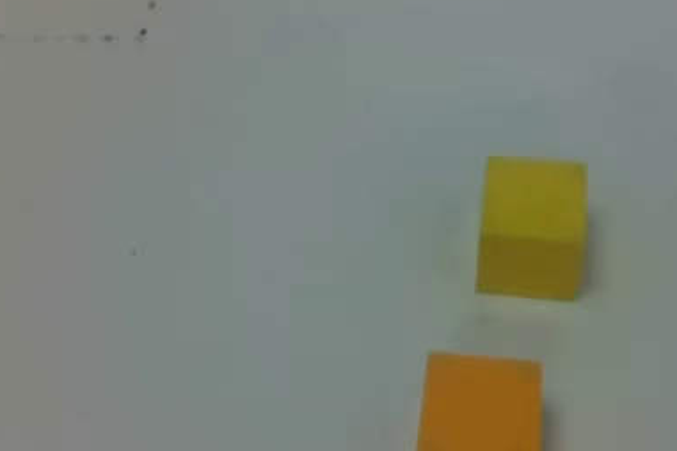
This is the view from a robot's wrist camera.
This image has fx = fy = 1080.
Which side edge of the image is the yellow block located at (532, 226) close to, right or left?
a. right
b. left
Answer:
a
Reading the picture as a north-up map, is the yellow block located at (532, 226) further south than the orange block located at (478, 432)?
a. yes
b. no
Answer:
b
